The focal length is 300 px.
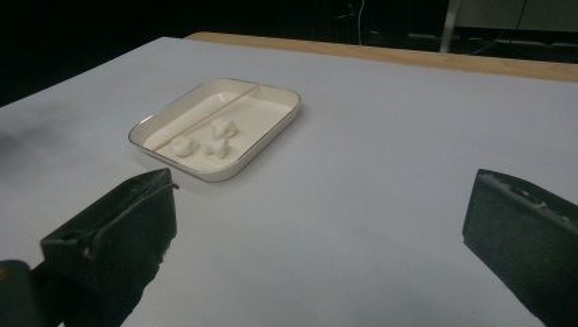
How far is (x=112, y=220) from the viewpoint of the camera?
61mm

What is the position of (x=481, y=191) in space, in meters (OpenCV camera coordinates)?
(0.052, 0.008, 0.080)

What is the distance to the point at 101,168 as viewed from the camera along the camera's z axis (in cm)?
30.7

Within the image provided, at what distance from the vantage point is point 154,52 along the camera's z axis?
0.577 meters

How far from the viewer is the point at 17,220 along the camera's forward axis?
26.4 centimetres

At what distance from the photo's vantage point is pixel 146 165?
29.8 centimetres

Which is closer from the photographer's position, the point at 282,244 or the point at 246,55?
the point at 282,244

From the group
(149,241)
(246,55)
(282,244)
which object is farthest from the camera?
(246,55)

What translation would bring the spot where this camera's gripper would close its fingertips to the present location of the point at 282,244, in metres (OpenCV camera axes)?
(-0.013, 0.050, 0.095)

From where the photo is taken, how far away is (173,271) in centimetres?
20.2

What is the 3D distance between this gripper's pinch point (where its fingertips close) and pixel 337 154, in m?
0.164

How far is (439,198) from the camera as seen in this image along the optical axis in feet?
0.716

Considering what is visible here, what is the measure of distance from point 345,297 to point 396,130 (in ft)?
0.568

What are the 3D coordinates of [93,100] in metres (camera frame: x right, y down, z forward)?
(-0.294, -0.095, 0.443)

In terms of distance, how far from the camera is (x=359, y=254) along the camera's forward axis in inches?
7.62

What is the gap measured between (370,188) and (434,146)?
7.8 cm

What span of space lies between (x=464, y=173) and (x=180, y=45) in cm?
55.3

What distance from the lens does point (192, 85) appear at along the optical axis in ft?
1.421

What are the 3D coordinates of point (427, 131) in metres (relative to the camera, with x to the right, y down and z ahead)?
(0.130, -0.030, 0.278)

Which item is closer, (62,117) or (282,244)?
(282,244)

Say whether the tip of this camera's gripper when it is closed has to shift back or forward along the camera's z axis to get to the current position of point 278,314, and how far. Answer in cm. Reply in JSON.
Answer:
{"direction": "forward", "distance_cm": 5.9}

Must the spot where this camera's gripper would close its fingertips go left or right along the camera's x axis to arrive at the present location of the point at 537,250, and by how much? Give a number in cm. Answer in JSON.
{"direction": "right", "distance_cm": 4.7}

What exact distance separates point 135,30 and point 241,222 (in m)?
0.807

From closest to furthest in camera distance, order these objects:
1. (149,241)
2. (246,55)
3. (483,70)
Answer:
(149,241), (483,70), (246,55)

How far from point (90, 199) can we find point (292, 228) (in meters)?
0.194

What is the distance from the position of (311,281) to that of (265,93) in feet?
0.782

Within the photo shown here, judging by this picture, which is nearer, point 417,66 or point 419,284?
point 419,284
